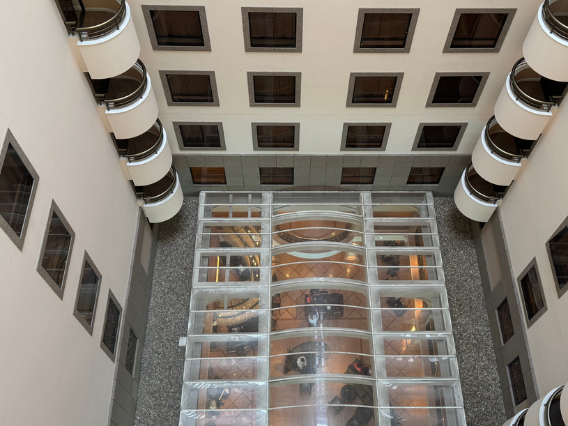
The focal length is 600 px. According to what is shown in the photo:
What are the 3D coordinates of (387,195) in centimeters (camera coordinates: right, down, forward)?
(322, -54, 1839)

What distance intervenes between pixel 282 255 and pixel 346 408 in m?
4.62

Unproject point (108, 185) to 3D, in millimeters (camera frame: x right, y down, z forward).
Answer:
(-4153, -657, 14406)

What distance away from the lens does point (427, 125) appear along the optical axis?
54.7ft

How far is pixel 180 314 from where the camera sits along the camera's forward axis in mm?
17324

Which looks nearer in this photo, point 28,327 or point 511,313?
point 28,327

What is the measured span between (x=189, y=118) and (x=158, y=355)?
6537 millimetres

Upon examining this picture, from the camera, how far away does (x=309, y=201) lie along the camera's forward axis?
60.2 ft

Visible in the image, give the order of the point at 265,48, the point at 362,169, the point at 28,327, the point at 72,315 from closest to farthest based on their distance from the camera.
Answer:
the point at 28,327 → the point at 72,315 → the point at 265,48 → the point at 362,169

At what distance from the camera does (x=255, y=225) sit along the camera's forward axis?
17873 millimetres

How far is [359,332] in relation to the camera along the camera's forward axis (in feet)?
51.6

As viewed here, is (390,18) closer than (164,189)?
Yes

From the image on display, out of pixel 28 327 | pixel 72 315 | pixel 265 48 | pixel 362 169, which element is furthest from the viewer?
pixel 362 169

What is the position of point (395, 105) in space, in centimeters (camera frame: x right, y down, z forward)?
(306, -295, 1616)

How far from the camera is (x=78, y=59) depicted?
1247 cm

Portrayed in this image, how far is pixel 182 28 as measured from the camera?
14396 mm

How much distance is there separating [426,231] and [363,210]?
6.54 ft

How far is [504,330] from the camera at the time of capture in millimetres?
16238

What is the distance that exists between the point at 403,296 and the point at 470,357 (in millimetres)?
2446

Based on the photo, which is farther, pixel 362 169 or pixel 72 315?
pixel 362 169

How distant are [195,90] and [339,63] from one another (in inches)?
153

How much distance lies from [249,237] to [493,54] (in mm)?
8365

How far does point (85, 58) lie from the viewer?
1227cm
